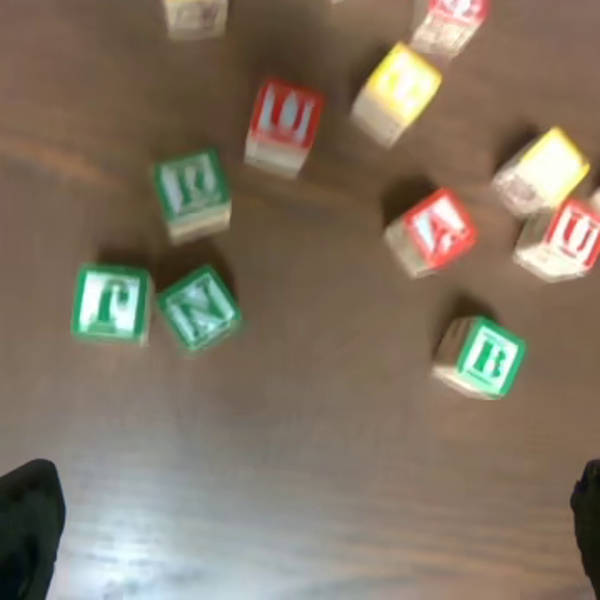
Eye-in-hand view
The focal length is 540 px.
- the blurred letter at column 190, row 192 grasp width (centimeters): 3.0
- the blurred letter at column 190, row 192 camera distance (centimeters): 24.4
